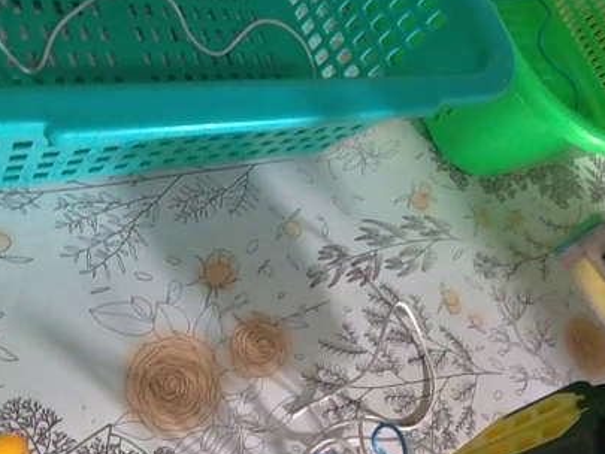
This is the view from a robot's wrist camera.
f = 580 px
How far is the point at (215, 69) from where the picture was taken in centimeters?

31.2 cm.

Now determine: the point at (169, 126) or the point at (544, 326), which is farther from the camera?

The point at (544, 326).

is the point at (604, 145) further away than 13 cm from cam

Yes.

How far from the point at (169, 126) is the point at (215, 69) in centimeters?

16.0 cm.

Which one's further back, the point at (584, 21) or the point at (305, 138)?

The point at (584, 21).

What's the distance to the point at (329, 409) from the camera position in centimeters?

26.1 cm.

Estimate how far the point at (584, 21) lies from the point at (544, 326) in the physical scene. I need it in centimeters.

27.7 cm.

